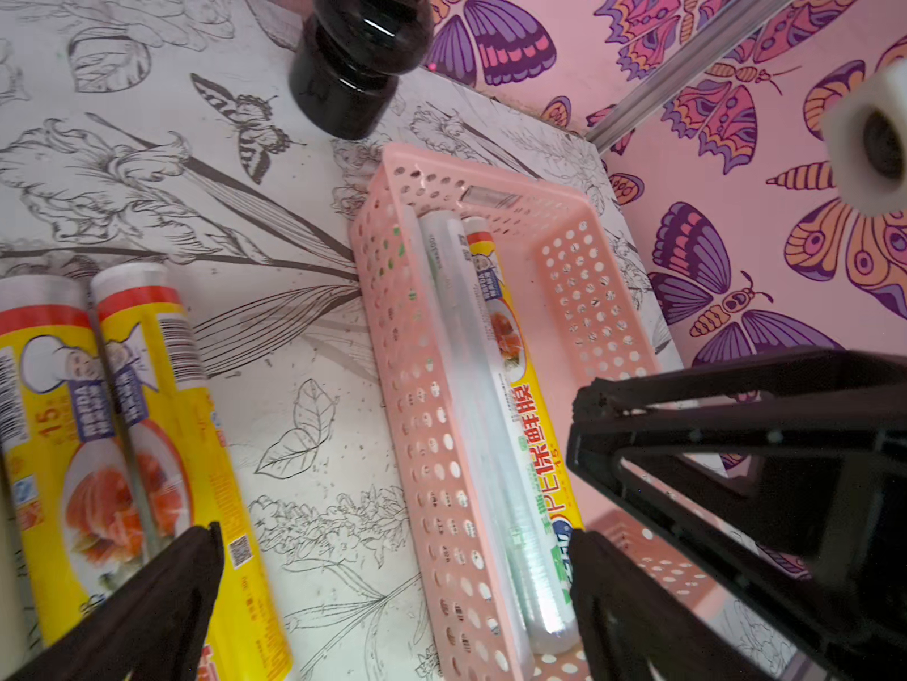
Which side should I shove the roll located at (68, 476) from, right or left, so it slides out of the frame across the closer side edge? Answer: right
Turning the photo upside down by flipping it top to bottom, on which side would the roll appear, right or left? Answer: left
